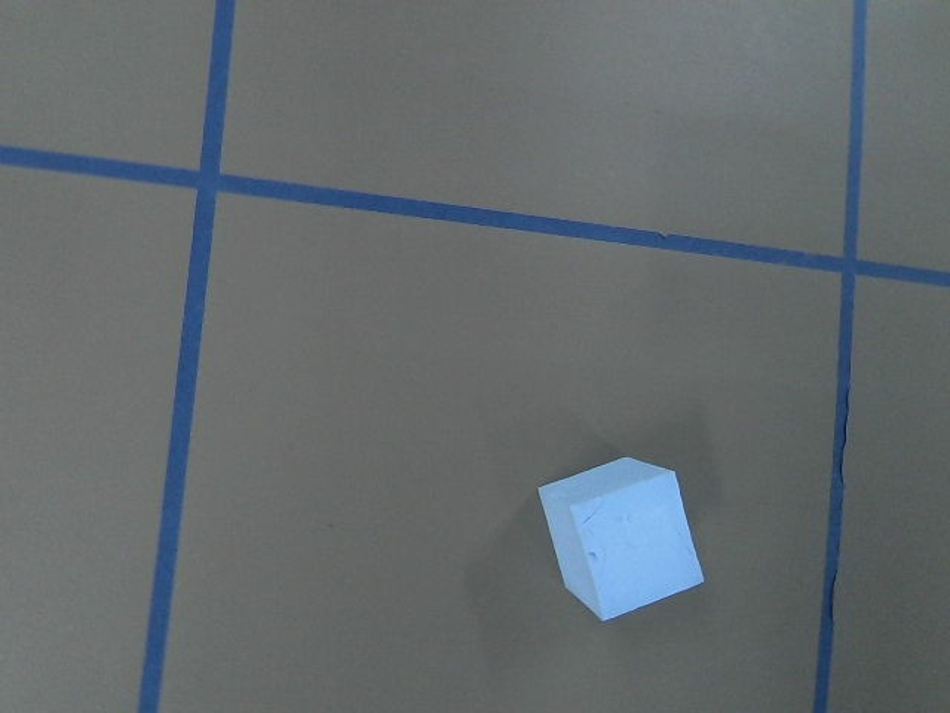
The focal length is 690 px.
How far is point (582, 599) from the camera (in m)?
0.37
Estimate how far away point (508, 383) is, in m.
0.40
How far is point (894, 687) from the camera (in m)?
0.46
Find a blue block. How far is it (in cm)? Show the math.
Pixel: (618, 526)
Edge pixels: (602, 465), (641, 605)
Size in the image = sqrt((641 - 602)^2 + (605 - 465)^2) = 145 px
Physical size: about 8.0 cm
Depth = focal length * physical size / size in the image = 690 * 8.0 / 145 = 38.1 cm
